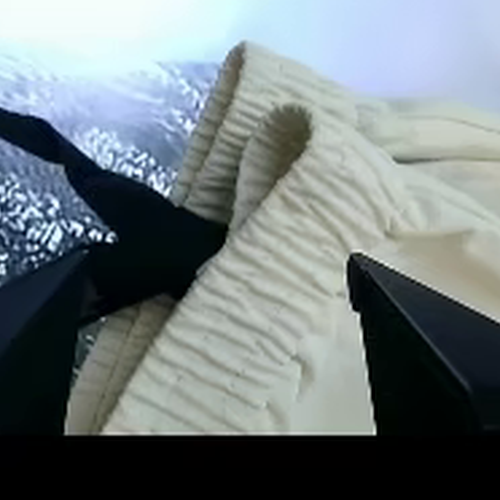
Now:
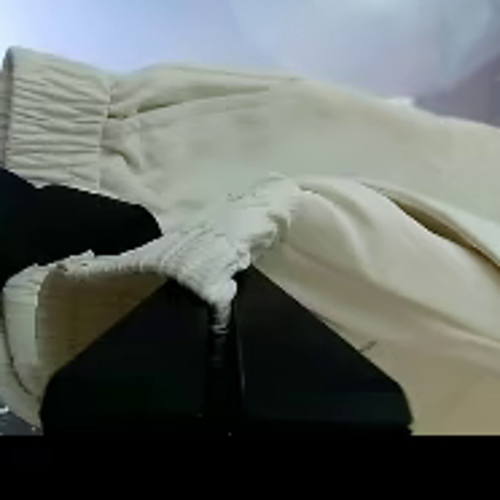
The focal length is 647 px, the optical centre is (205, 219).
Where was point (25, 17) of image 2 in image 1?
out of view
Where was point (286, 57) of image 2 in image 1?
out of view
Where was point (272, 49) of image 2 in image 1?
out of view
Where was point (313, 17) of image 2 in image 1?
out of view
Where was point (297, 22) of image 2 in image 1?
out of view
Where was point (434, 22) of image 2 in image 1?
out of view
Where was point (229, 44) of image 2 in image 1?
out of view
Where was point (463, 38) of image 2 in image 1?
out of view
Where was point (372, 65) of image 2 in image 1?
out of view
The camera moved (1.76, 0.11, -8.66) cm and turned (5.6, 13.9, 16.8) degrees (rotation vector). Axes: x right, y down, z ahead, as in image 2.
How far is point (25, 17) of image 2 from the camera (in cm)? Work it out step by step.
Match in image 1: out of view, so can't triangulate
Depth by eye ≈ 35.0 cm
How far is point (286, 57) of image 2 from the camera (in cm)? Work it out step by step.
Match in image 1: out of view, so can't triangulate
Depth by eye ≈ 44.0 cm
